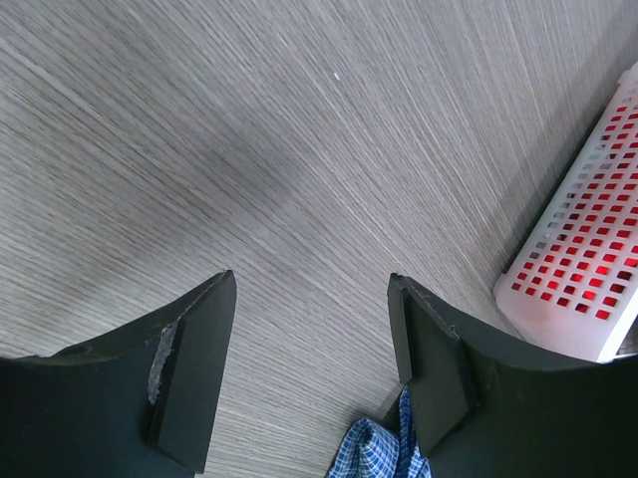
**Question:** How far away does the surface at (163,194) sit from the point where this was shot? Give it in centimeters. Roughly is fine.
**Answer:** 16 cm

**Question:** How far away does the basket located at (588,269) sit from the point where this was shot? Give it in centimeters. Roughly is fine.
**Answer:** 28 cm

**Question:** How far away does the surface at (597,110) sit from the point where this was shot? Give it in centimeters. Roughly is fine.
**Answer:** 37 cm

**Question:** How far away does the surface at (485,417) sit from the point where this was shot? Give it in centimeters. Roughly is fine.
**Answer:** 7 cm

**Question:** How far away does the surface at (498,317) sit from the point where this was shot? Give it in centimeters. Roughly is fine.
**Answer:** 37 cm

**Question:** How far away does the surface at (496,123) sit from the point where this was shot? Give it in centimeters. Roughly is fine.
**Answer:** 28 cm

